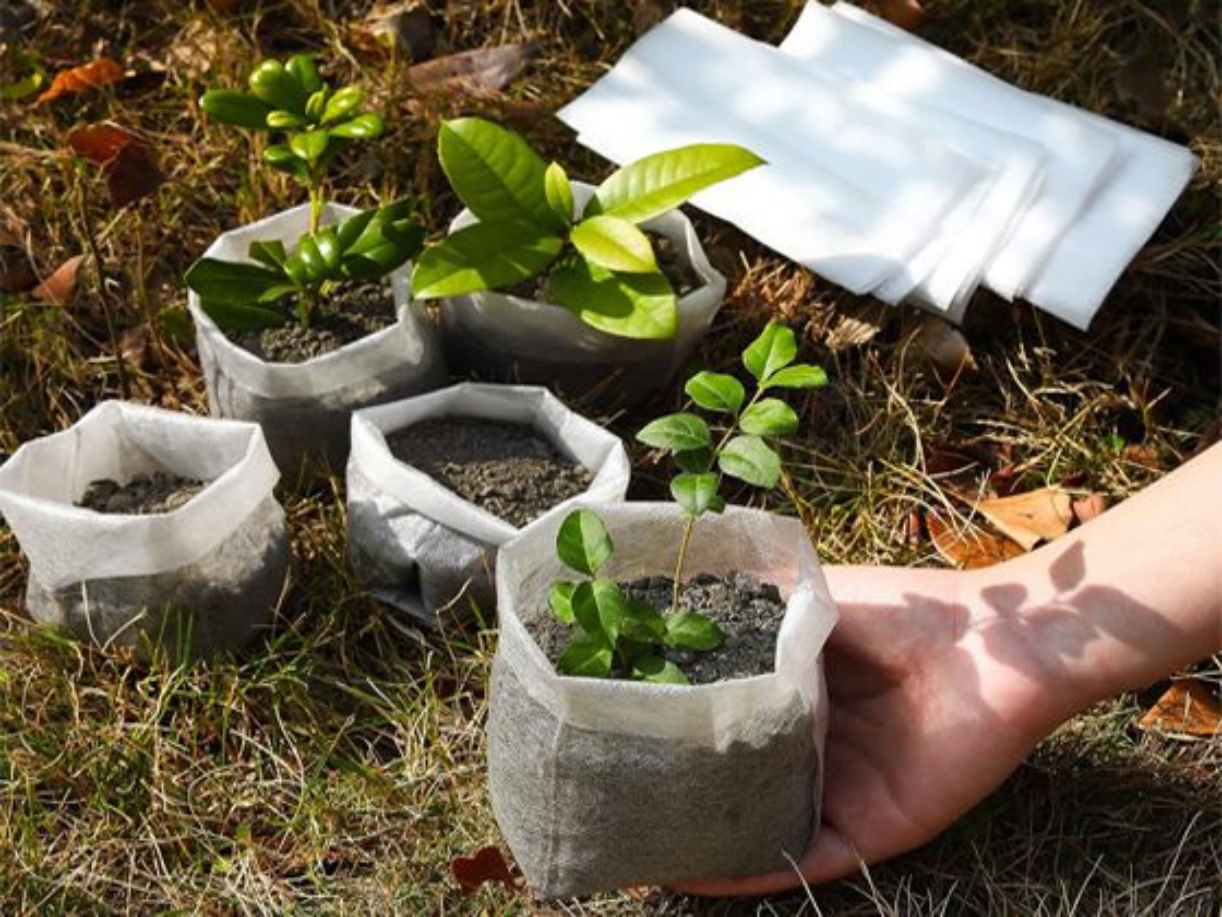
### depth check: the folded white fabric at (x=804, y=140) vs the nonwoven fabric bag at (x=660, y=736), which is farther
The folded white fabric.

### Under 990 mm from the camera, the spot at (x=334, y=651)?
Yes.

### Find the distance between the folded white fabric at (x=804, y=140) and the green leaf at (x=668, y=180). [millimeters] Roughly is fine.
107 mm.

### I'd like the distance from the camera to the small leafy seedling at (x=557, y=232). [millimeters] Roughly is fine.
794 mm.

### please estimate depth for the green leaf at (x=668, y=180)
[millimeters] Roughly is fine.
769 mm.

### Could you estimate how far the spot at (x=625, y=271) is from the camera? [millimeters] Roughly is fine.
762 mm.

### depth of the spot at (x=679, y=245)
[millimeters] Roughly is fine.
825 mm.

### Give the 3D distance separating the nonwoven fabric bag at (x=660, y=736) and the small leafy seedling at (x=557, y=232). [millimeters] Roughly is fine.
256 mm.

